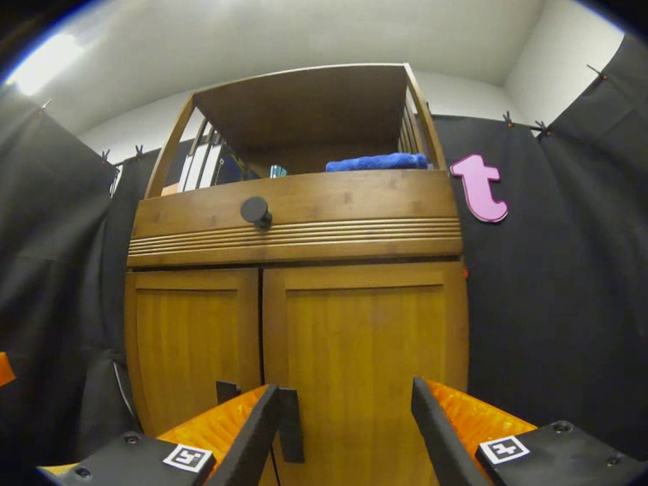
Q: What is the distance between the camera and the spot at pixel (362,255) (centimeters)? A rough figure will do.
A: 37 centimetres
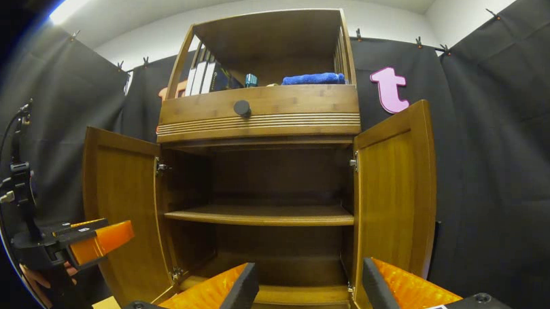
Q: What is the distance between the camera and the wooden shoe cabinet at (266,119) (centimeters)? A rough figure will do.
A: 53 centimetres
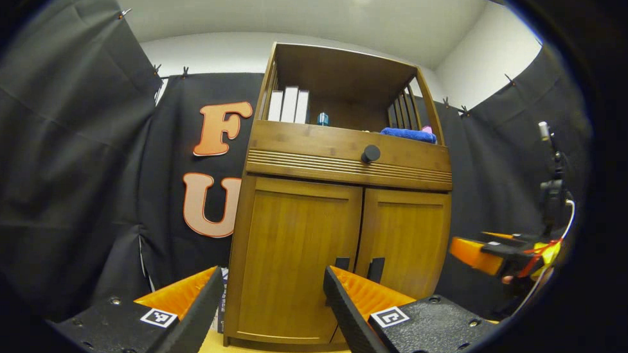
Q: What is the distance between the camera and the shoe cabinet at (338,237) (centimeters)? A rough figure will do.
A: 44 centimetres
